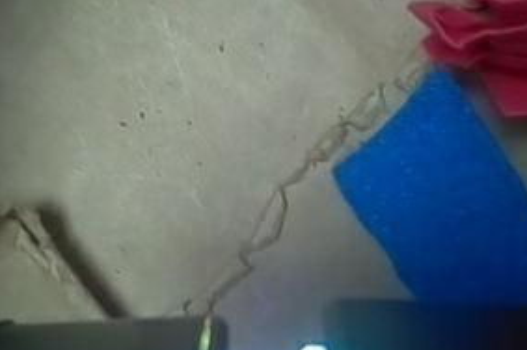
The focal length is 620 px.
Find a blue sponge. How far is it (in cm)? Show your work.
Location: (432, 187)
Endpoints: (393, 264), (520, 179)
Size in the image = √((520 − 393)² + (264 − 179)²) = 153 px
Real size ≈ 3.1 cm
Depth = focal length × real size ÷ size in the image = 620 × 3.1 ÷ 153 = 12.6 cm
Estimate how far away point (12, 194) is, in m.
0.135
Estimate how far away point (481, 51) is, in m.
0.098
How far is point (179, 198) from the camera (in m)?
0.133
